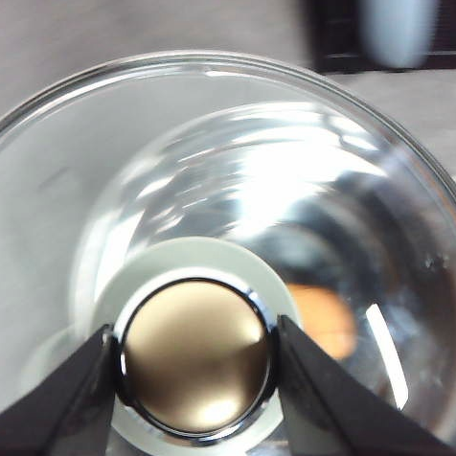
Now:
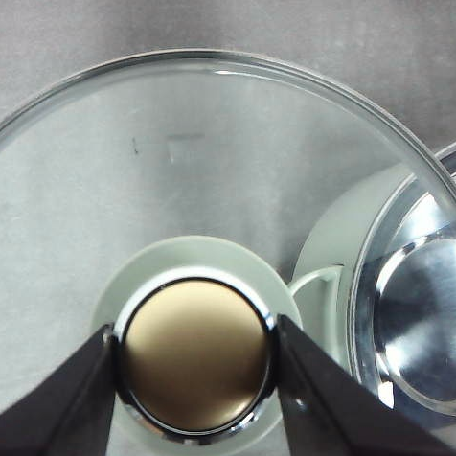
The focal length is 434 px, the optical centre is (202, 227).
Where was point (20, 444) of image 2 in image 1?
on the gripper
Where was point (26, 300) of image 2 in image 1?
out of view
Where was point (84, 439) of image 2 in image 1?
on the gripper
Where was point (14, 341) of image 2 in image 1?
out of view
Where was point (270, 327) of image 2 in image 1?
on the gripper
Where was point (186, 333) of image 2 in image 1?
moved
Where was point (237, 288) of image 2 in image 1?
moved
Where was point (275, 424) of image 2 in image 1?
on the gripper
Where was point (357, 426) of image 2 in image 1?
on the gripper
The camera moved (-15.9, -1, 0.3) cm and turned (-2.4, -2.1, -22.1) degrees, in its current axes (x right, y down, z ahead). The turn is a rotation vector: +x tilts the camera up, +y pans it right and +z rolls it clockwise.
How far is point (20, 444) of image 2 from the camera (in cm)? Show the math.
Same point in image 1: it moves with the camera, so can't triangulate
Depth ≈ 6.1 cm
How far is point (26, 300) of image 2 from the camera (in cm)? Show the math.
Same point in image 1: out of view, so can't triangulate
Depth ≈ 36.5 cm
